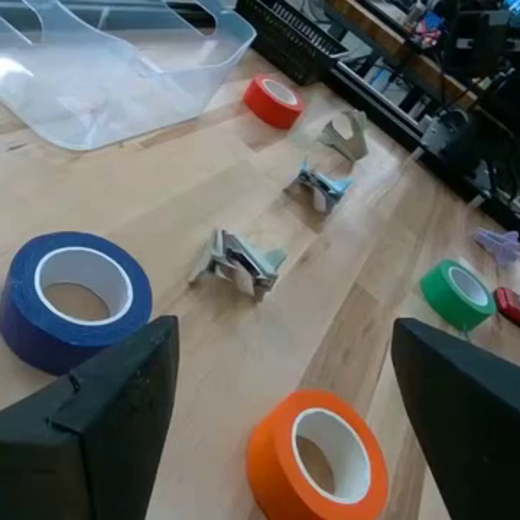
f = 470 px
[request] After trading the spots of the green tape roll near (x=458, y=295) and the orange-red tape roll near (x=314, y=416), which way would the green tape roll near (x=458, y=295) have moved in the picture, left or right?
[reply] left
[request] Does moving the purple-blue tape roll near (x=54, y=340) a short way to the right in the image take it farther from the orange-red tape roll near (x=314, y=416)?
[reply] no
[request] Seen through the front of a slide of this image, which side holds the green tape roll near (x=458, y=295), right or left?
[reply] right
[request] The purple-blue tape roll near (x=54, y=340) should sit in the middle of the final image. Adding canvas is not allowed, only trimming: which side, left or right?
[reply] right
